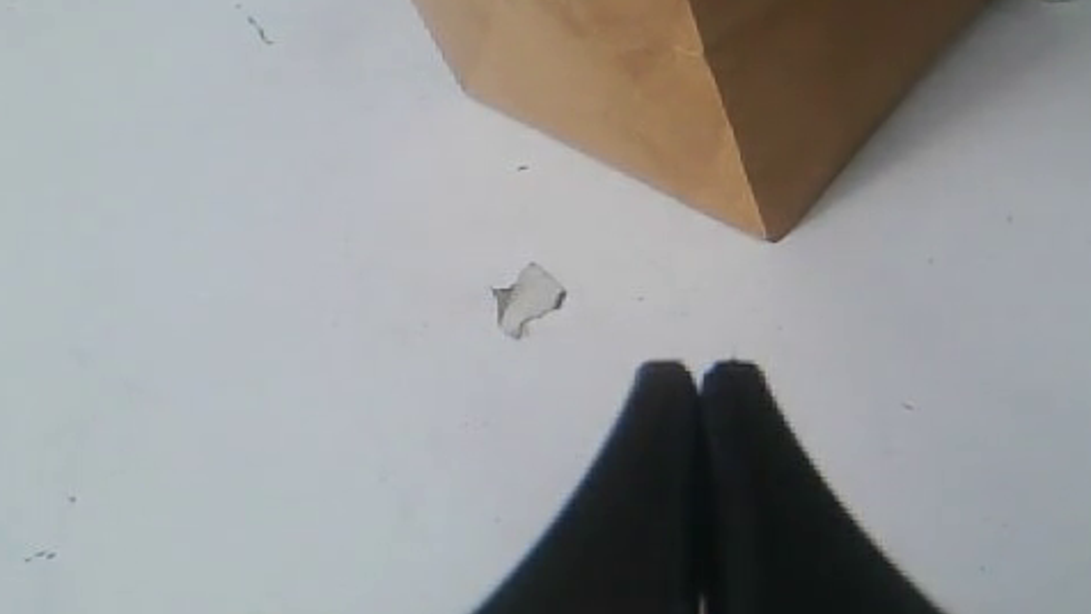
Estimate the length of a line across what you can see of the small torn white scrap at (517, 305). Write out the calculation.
Physical size ≈ 2.0 cm
Edges: (497, 321), (554, 278)
Size in the image = √((554 - 497)² + (321 - 278)²) = 71 px
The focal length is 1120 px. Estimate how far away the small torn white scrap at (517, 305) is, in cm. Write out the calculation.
Depth = focal length · physical size / size in the image = 1120 · 2.0 / 71 = 31.5 cm
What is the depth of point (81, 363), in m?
0.351
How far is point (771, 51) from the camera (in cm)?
27.7
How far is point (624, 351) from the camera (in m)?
0.301
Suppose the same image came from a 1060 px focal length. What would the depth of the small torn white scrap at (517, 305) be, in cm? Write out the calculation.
Depth = focal length · physical size / size in the image = 1060 · 2.0 / 71 = 29.9 cm
